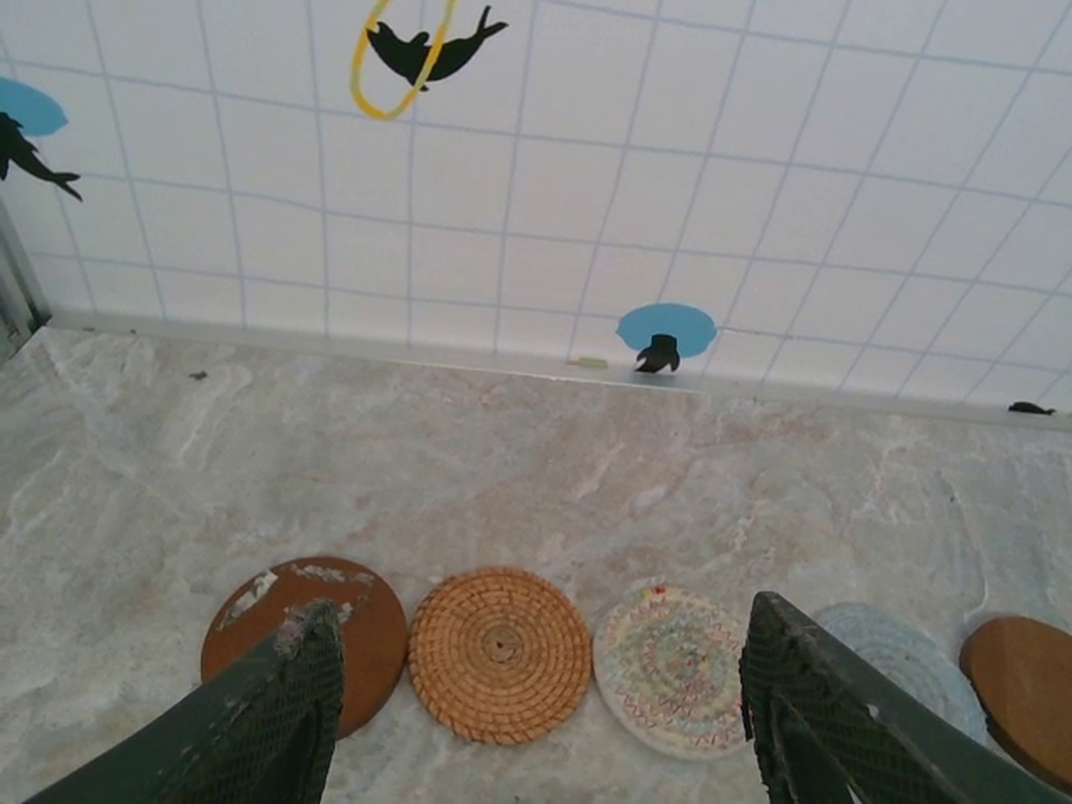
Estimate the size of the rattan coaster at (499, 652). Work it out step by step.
Real span ≈ 10.4 cm
Edge pixels: (409, 656), (590, 656)
Span in pixels = 590 - 409 = 181 px
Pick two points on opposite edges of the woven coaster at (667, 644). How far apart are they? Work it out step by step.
Real span ≈ 10.1 cm
Edge pixels: (669, 587), (669, 754)
Span in pixels = 754 - 587 = 167 px
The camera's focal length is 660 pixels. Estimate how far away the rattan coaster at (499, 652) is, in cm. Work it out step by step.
Distance from the camera = focal length · real span / span in pixels = 660 · 10.4 / 181 = 37.9 cm
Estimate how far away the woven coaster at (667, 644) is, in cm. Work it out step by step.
Distance from the camera = focal length · real span / span in pixels = 660 · 10.1 / 167 = 39.9 cm
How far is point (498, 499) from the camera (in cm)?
46.9
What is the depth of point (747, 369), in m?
0.63
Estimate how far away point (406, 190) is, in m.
0.51
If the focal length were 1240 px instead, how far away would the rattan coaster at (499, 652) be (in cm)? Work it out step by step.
Distance from the camera = focal length · real span / span in pixels = 1240 · 10.4 / 181 = 71.2 cm
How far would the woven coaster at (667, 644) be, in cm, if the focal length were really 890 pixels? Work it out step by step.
Distance from the camera = focal length · real span / span in pixels = 890 · 10.1 / 167 = 53.8 cm
